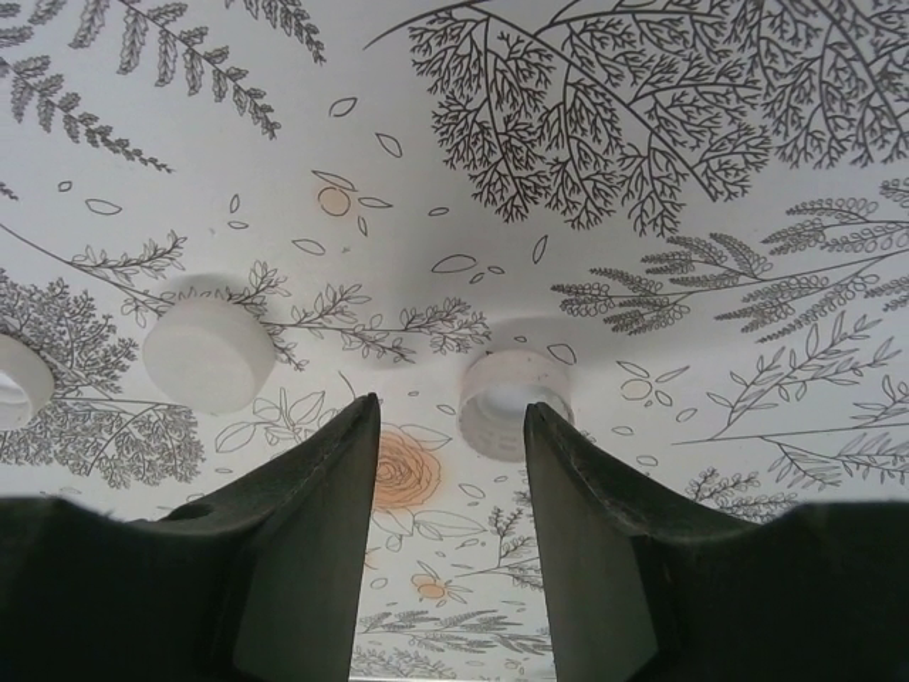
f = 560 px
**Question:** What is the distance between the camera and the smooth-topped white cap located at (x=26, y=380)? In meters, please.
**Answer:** 0.163m.

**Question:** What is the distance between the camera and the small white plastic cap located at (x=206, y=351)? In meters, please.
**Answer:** 0.145m.

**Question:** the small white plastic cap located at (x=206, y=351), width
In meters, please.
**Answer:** 0.031m

